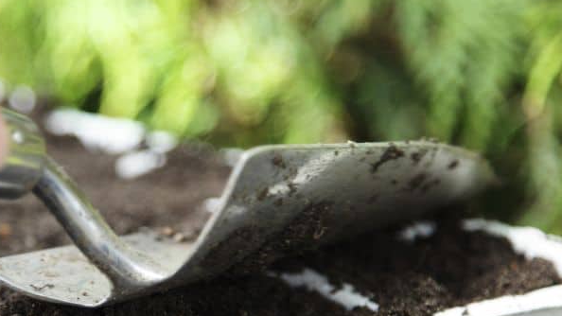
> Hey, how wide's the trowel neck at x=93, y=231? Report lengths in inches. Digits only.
0.3
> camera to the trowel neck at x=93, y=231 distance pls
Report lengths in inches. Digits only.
13.7
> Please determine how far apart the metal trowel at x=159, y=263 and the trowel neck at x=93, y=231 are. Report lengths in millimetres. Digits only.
30
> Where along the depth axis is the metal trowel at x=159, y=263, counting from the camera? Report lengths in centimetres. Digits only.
37.3
